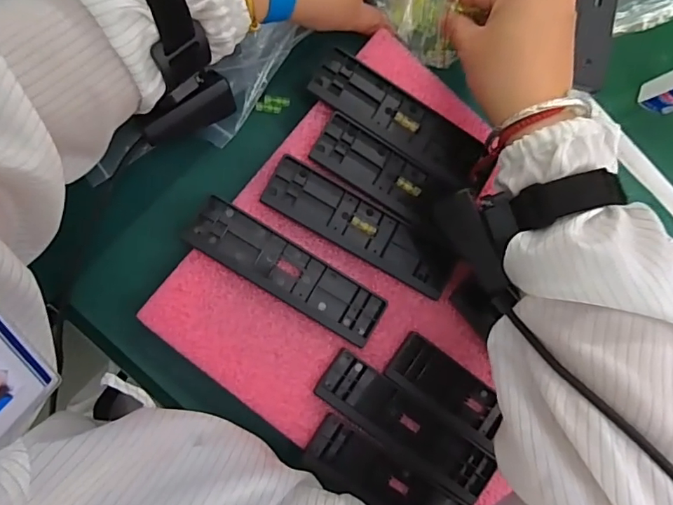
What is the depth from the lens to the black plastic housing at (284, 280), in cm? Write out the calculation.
Edge pixels: (197, 217), (375, 326)
Real span parallel to the image plane ~ 15.8 cm
Span in pixels = sqrt((375 - 197)**2 + (326 - 217)**2) = 209 px
Focal length ~ 470 px
Depth = focal length * real span / span in pixels = 470 * 15.8 / 209 = 35.5 cm
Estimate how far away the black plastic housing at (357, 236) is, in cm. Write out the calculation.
Edge pixels: (272, 177), (448, 277)
Real span parallel to the image plane ~ 15.7 cm
Span in pixels = sqrt((448 - 272)**2 + (277 - 177)**2) = 202 px
Depth = focal length * real span / span in pixels = 470 * 15.7 / 202 = 36.5 cm
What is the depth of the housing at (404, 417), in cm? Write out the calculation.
Edge pixels: (327, 369), (485, 485)
Real span parallel to the image plane ~ 15.5 cm
Span in pixels = sqrt((485 - 327)**2 + (485 - 369)**2) = 196 px
Depth = focal length * real span / span in pixels = 470 * 15.5 / 196 = 37.2 cm
